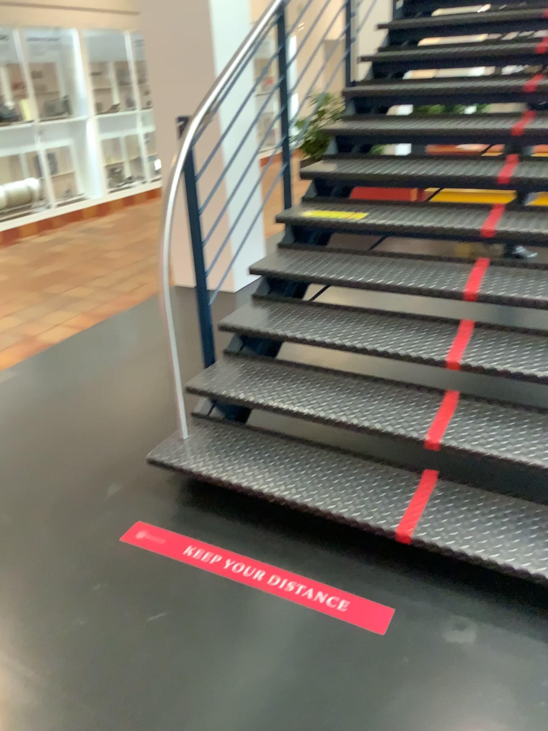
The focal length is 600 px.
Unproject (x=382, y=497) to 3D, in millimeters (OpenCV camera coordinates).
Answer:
(369, 468, 2031)

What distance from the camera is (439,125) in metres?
3.13

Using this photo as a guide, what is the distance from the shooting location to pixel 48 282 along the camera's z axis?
4.78 metres

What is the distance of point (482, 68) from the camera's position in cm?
334

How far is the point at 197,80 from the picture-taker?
4273 mm

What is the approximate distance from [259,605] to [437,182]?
2136 millimetres

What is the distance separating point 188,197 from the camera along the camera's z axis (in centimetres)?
218

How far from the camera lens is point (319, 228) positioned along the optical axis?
2920 millimetres

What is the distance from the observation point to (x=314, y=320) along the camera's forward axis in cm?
258

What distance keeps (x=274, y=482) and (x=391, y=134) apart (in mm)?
2035

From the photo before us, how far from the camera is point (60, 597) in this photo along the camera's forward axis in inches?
75.7

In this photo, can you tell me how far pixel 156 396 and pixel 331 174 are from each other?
1.46 m

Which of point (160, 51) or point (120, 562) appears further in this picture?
point (160, 51)

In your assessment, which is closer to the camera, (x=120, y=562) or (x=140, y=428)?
(x=120, y=562)

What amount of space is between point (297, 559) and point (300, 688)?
0.46 meters

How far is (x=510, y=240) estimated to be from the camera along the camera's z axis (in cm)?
262

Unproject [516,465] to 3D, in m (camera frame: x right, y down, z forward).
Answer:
(0.83, 0.37, 2.06)

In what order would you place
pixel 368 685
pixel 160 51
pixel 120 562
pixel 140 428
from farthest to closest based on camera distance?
pixel 160 51
pixel 140 428
pixel 120 562
pixel 368 685

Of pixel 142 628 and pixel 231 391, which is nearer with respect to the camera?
pixel 142 628

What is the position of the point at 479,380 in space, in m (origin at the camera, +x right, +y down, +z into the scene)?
(0.82, 0.09, 2.39)

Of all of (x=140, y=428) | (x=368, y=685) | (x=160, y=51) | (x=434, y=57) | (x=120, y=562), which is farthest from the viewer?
(x=160, y=51)

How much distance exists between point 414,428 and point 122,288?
10.5 feet

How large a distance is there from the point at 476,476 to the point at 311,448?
0.61m
